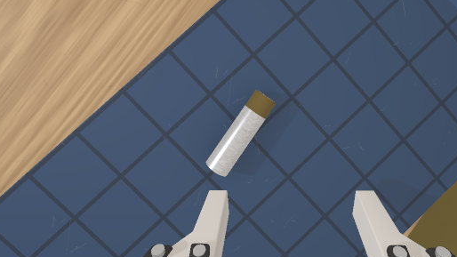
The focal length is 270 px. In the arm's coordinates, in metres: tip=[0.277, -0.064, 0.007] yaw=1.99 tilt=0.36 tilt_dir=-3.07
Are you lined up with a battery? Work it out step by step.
Battery: pixel (240, 133)
Spot straight below the gripper: (269, 155)
Offset right in the image ~ -0.023 m
Offset up in the image ~ 0.022 m
Image right, in the arm's axes = (cos(yaw), sin(yaw)) = (cos(1.99), sin(1.99)) = (-0.407, 0.913)
Image up, in the arm's axes = (-sin(yaw), cos(yaw)) = (-0.913, -0.407)
Move = offset right * image right + offset up * image up = -0.023 * (-0.407, 0.913) + 0.022 * (-0.913, -0.407) = (-0.011, -0.030) m
New position = tip + move = (0.277, -0.064) + (-0.011, -0.030) = (0.266, -0.094) m
Distance to move = sqrt((-0.011)**2 + (-0.030)**2) = 0.032 m
Lined up (within 0.02 m)? 0.032 >= 0.02, so no
